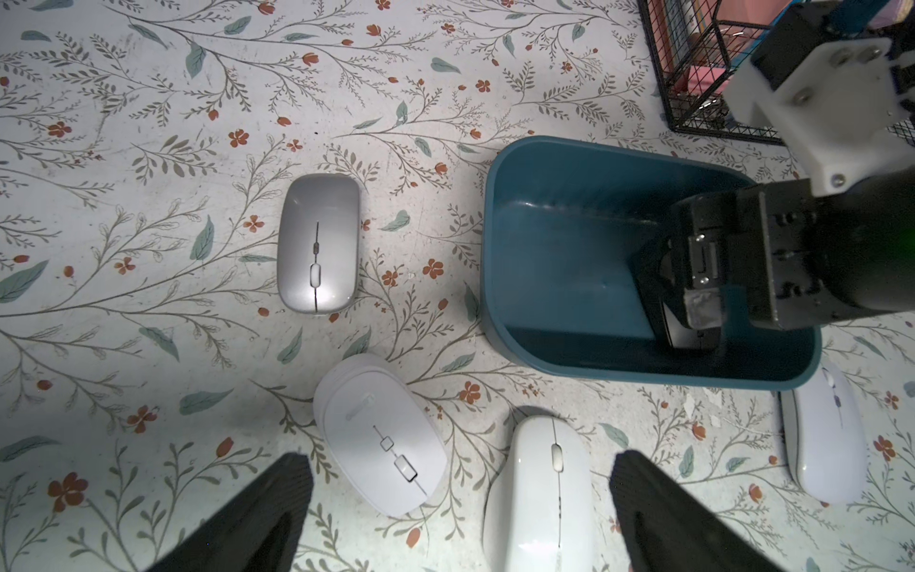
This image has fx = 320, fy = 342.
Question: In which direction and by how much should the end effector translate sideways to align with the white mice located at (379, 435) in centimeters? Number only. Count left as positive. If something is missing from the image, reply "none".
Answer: +4.7

